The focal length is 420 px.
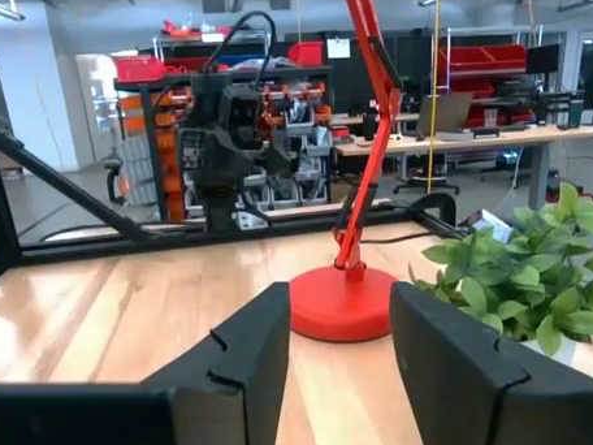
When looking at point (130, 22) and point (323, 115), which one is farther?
point (130, 22)

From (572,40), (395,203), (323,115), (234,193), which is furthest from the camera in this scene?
(572,40)

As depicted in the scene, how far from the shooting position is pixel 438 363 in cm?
7.7

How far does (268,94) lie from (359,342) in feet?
6.144

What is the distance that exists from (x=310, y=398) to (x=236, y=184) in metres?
0.455

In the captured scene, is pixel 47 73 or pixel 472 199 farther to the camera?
pixel 47 73

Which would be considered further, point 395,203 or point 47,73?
point 47,73

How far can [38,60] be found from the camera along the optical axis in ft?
14.924

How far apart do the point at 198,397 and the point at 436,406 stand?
5.5 cm

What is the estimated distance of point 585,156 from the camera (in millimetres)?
4905

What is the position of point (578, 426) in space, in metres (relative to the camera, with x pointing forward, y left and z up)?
(0.044, -0.030, -0.022)

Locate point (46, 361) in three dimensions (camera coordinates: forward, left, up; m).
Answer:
(0.431, 0.259, -0.143)

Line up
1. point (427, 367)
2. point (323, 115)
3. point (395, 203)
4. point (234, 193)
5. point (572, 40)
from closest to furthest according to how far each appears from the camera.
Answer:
point (427, 367), point (234, 193), point (395, 203), point (323, 115), point (572, 40)

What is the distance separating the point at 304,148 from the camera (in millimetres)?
2226

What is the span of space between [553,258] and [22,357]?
1.638 ft

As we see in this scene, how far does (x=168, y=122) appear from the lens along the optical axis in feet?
8.149

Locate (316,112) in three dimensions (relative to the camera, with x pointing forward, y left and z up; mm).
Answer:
(2202, -106, 573)

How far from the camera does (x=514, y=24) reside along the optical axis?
476.6cm

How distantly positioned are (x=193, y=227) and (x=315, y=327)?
0.423 m

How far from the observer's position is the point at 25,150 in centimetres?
66.2

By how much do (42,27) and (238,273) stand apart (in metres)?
5.162

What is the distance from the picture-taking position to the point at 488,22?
15.708ft

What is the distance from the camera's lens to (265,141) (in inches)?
23.46
